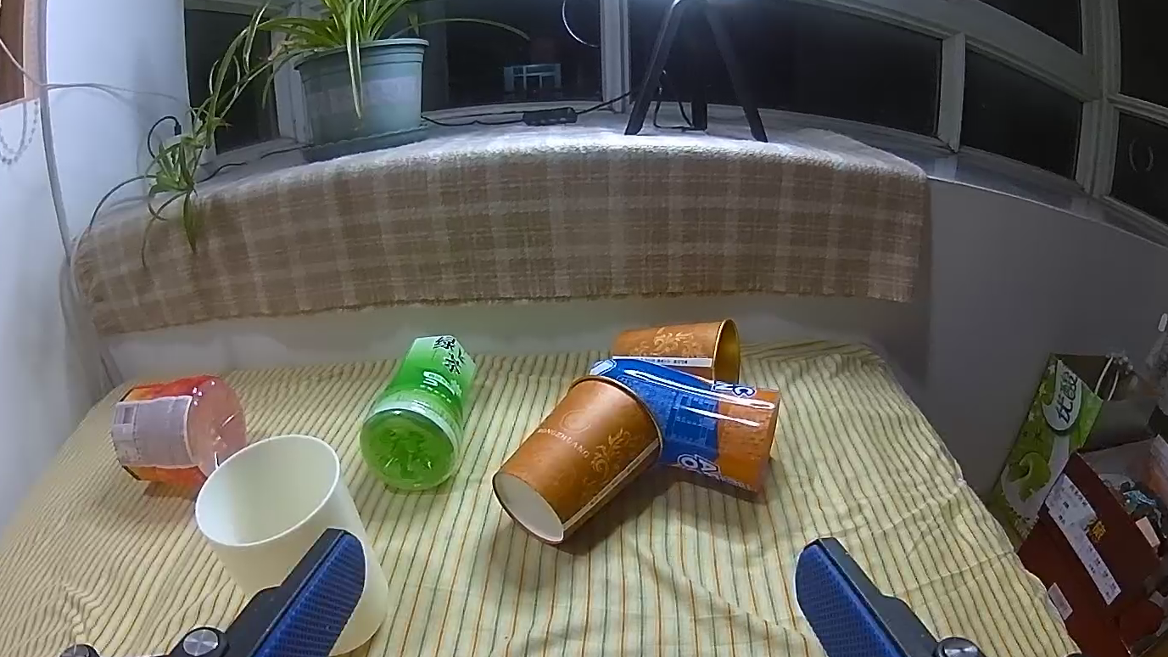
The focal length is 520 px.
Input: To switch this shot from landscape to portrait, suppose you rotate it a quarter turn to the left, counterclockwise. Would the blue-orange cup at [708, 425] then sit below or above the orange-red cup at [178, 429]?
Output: Above.
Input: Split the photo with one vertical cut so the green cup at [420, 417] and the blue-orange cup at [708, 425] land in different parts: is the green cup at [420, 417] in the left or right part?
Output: Left.
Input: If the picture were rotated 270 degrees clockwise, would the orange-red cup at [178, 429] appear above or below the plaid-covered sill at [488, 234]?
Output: Below.
